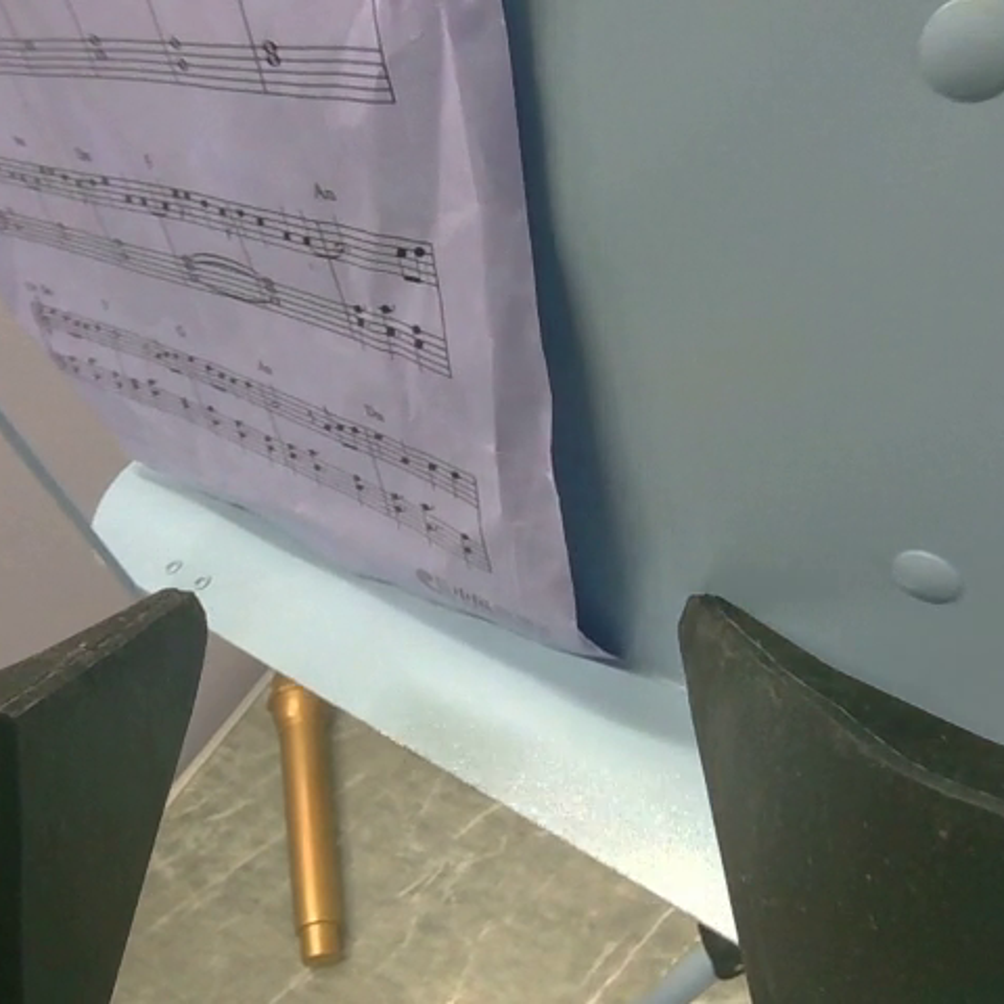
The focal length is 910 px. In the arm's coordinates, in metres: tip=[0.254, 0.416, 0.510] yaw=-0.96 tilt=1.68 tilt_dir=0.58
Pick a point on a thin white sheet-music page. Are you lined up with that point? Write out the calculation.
Thin white sheet-music page: pixel (216, 172)
Spot straight below the gripper: (498, 741)
Offset right in the picture ≈ -0.023 m
Offset up in the picture ≈ 0.055 m
Picture right, in the arm's axes = (cos(yaw), sin(yaw)) = (cos(-0.96), sin(-0.96)) = (0.574, -0.819)
Picture up, in the arm's axes = (-sin(yaw), cos(yaw)) = (0.819, 0.574)
Move = offset right * picture right + offset up * picture up = -0.023 * (0.574, -0.819) + 0.055 * (0.819, 0.574) = (0.032, 0.050) m
Target = tip + move = (0.254, 0.416) + (0.032, 0.050) = (0.286, 0.466) m
Length of the move = sqrt(0.032^2 + 0.050^2) = 0.059 m
Lined up (within 0.02 m)? 0.059 >= 0.02, so no
